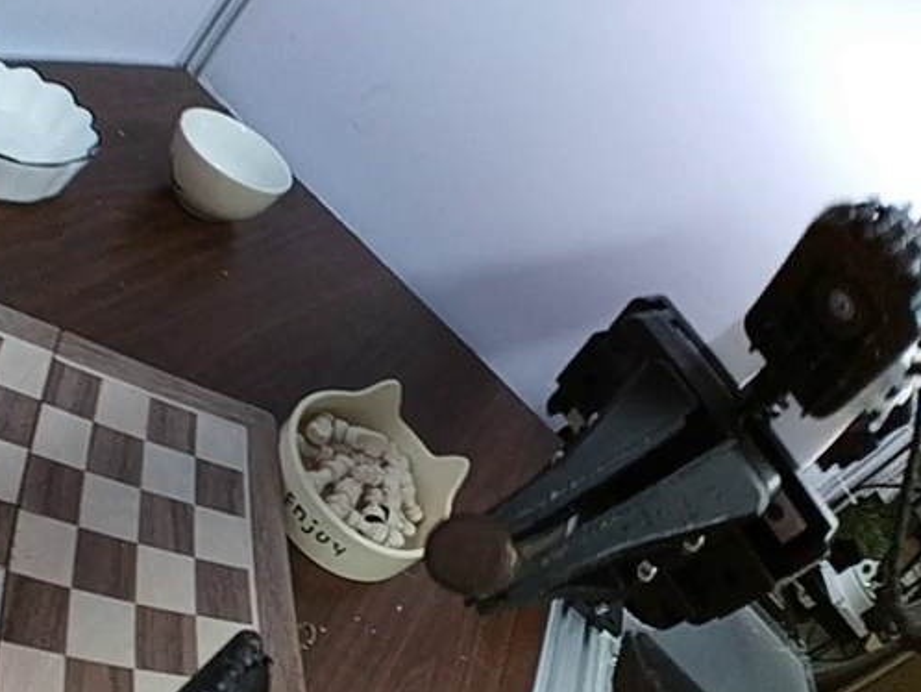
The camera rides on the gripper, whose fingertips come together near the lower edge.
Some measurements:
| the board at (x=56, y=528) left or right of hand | Left. |
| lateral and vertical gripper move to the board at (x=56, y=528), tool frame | 17 cm to the left / 8 cm down. |
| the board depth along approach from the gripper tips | 11 cm. |
